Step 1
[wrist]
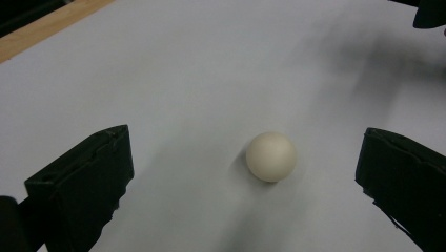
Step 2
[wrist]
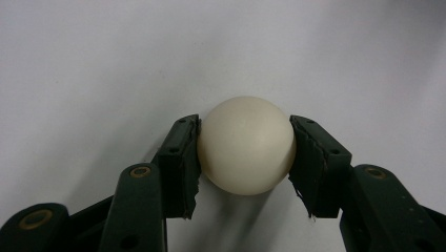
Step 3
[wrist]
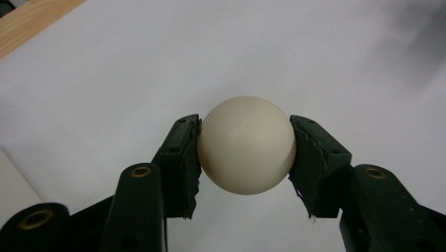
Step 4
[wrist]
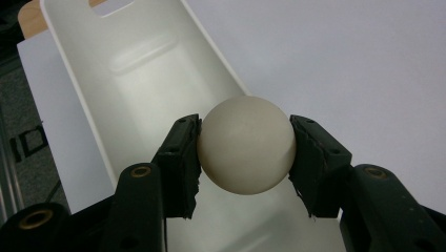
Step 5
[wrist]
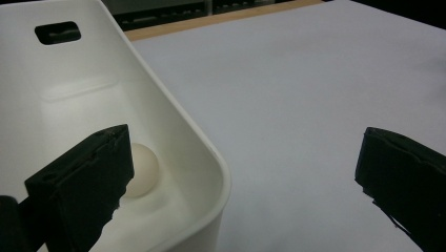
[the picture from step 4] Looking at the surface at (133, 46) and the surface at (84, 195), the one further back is the surface at (133, 46).
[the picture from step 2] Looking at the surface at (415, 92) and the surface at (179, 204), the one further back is the surface at (415, 92).
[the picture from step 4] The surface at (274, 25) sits 10.5 inches from the camera.
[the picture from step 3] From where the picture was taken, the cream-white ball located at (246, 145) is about 2.7 inches away.
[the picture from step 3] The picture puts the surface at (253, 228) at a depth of 8.2 inches.
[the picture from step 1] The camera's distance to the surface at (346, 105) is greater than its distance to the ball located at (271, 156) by 2.9 inches.
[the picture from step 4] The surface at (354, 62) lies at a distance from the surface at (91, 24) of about 10.7 inches.
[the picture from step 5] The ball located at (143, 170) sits 6.9 inches from the camera.
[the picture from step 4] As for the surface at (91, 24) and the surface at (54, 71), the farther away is the surface at (54, 71).
